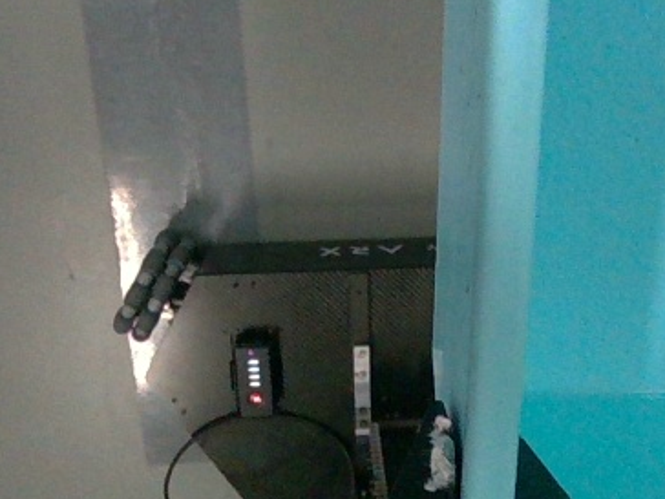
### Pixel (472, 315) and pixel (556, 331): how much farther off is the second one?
4 inches

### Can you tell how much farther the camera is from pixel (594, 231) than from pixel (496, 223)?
4 inches

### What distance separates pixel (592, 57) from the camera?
6 inches

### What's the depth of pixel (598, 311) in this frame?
7 inches

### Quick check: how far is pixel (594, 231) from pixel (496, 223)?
4 inches

